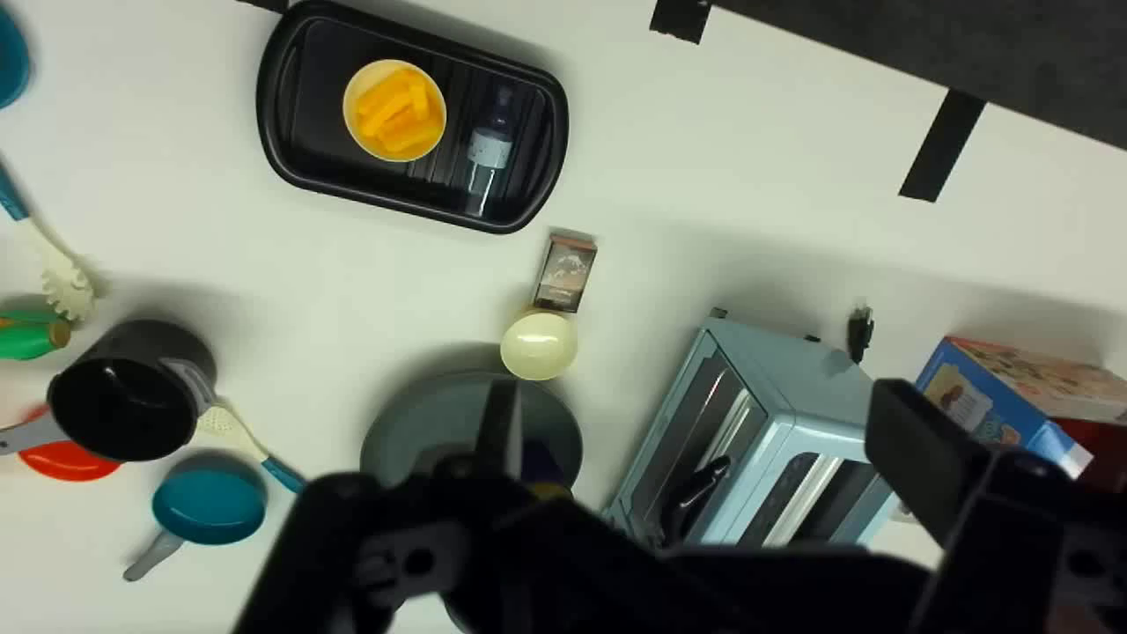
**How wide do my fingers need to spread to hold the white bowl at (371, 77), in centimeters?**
8.5 centimeters.

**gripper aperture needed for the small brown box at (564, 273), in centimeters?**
4.8 centimeters.

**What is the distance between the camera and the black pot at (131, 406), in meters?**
0.638 meters.

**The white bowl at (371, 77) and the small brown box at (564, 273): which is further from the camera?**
The small brown box.

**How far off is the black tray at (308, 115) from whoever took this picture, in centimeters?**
55.1 centimeters.

